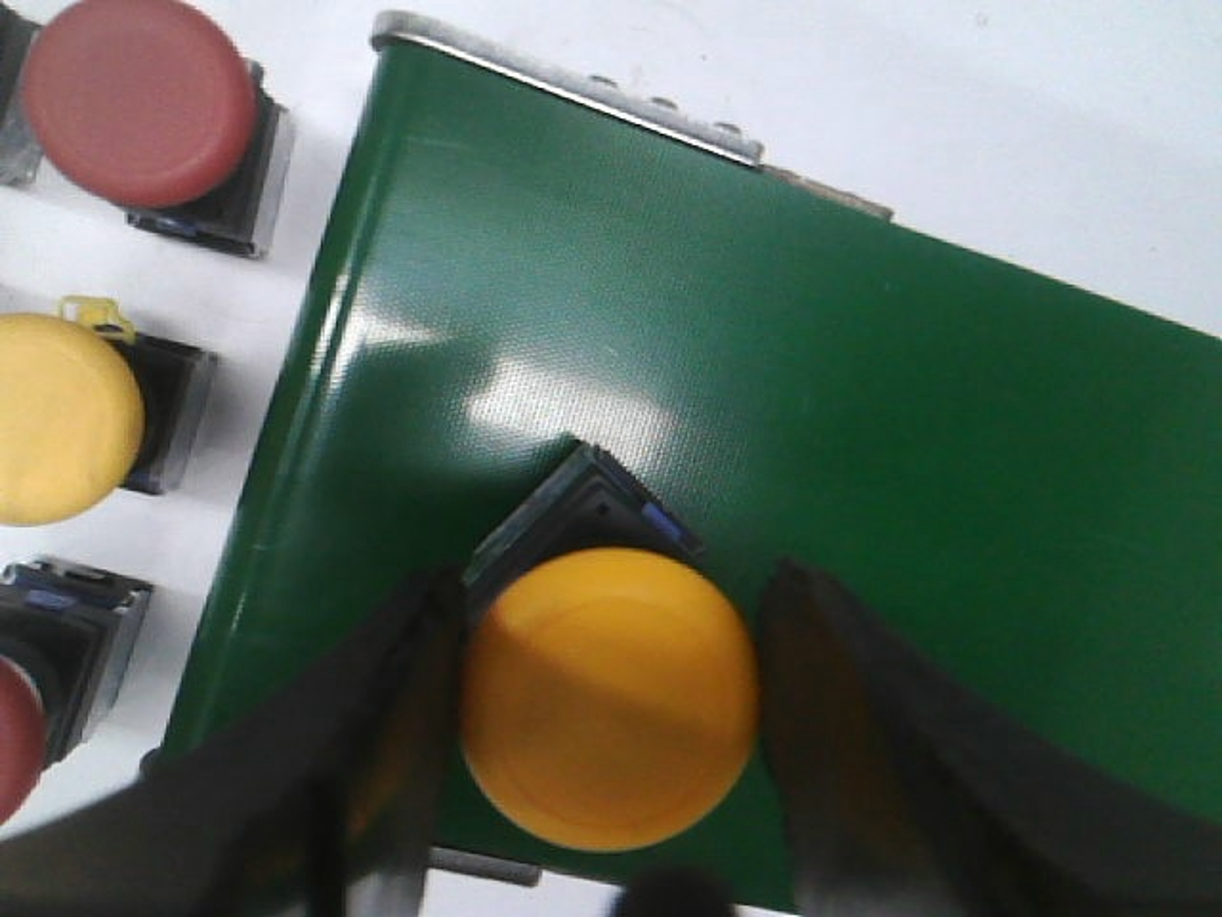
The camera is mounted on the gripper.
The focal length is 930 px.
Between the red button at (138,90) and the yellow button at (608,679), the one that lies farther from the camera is the red button.
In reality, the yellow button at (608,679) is 3.9 centimetres wide.
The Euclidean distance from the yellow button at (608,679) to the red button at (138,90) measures 13.3 centimetres.
